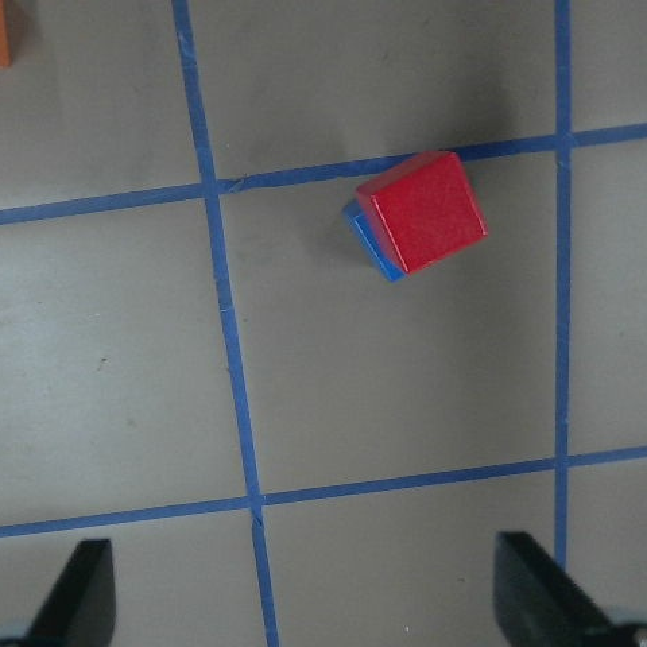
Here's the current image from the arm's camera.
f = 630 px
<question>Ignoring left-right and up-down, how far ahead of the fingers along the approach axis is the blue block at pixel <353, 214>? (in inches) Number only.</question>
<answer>9.3</answer>
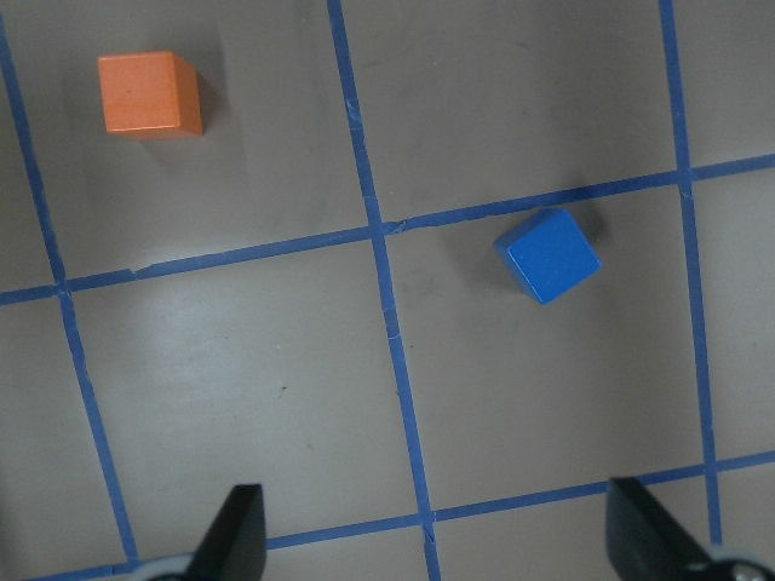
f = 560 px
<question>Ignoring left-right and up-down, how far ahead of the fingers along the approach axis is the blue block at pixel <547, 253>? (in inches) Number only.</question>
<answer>9.1</answer>
